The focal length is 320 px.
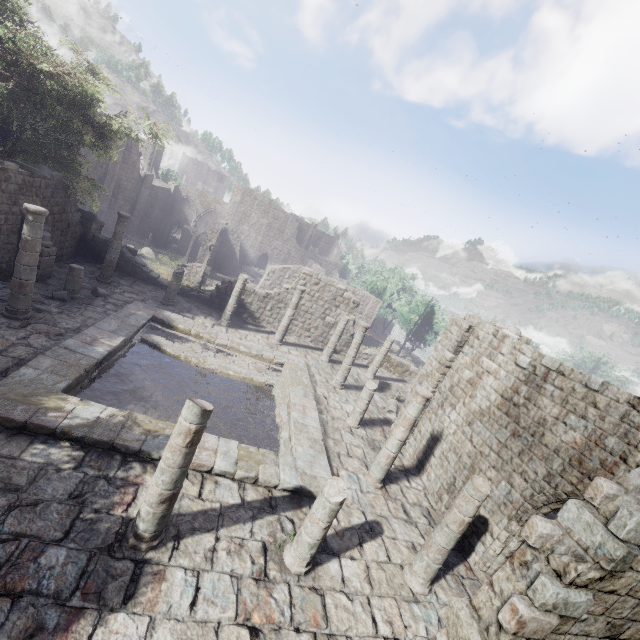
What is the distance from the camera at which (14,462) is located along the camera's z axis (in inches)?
270

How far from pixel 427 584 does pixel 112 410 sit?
960 centimetres

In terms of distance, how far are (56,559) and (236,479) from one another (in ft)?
13.2

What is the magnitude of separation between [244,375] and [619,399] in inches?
530

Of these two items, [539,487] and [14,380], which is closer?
[14,380]

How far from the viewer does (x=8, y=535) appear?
18.5 ft

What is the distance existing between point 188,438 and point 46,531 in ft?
10.6

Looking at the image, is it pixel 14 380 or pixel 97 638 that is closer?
pixel 97 638

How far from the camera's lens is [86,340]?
1124 cm

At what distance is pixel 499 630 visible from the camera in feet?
13.8

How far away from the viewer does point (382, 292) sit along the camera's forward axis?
47.2 m

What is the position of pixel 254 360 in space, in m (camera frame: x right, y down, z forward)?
(-3.53, 2.18, 17.23)

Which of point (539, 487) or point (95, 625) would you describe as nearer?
point (95, 625)

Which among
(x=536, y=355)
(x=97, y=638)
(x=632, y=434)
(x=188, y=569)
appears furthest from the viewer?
(x=536, y=355)

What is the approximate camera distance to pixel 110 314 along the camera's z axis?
14.6 meters

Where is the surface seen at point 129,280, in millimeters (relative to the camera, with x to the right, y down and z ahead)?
(-11720, -2430, 19688)

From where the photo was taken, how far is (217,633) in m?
5.68

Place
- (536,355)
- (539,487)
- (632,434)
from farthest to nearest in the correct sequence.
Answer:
1. (536,355)
2. (539,487)
3. (632,434)

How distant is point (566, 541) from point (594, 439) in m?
5.82

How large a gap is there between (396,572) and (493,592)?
496 centimetres

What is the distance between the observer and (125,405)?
33.2ft

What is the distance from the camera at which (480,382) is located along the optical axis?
41.0ft

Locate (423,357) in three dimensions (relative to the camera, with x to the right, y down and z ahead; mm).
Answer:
(22519, 8159, 69625)
